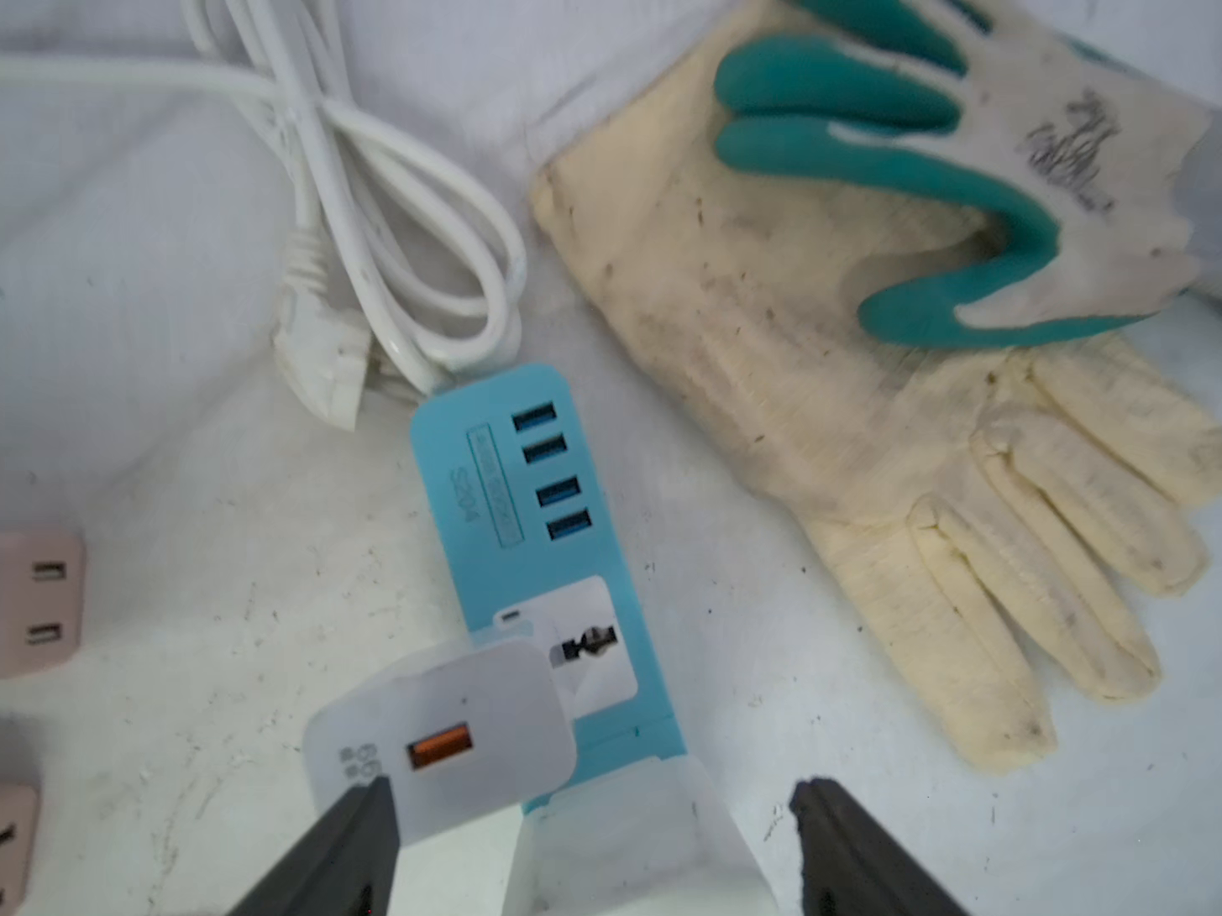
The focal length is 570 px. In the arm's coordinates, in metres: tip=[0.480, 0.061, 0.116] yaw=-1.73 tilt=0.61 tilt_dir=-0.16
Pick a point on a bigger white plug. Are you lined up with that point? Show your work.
Bigger white plug: at (637, 914)
Where the gripper would land if it went straight down: (589, 723)
Offset right in the image ≈ 0.008 m
Offset up in the image ≈ -0.019 m
Image right, in the arm's axes = (cos(yaw), sin(yaw)) = (cos(-1.73), sin(-1.73)) = (-0.159, -0.987)
Image up, in the arm's axes = (-sin(yaw), cos(yaw)) = (0.987, -0.159)
Move = offset right × image right + offset up × image up = 0.008 × (-0.159, -0.987) + (-0.019) × (0.987, -0.159) = (-0.020, -0.005) m
New position = tip + move = (0.480, 0.061) + (-0.020, -0.005) = (0.460, 0.056) m
Distance to move = √((-0.020)² + (-0.005)²) = 0.021 m
Lined up (within 0.02 m)? 0.021 ≥ 0.02, so no
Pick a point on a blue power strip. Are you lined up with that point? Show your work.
Blue power strip: at (498, 438)
Where the gripper would land if it went straight down: (589, 723)
Offset right in the image ≈ -0.028 m
Offset up in the image ≈ 0.075 m
Image right, in the arm's axes = (cos(yaw), sin(yaw)) = (cos(-1.73), sin(-1.73)) = (-0.159, -0.987)
Image up, in the arm's axes = (-sin(yaw), cos(yaw)) = (0.987, -0.159)
Move = offset right × image right + offset up × image up = -0.028 × (-0.159, -0.987) + 0.075 × (0.987, -0.159) = (0.078, 0.016) m
New position = tip + move = (0.480, 0.061) + (0.078, 0.016) = (0.558, 0.077) m
Distance to move = √(0.078² + 0.016²) = 0.080 m
Lined up (within 0.02 m)? 0.080 ≥ 0.02, so no
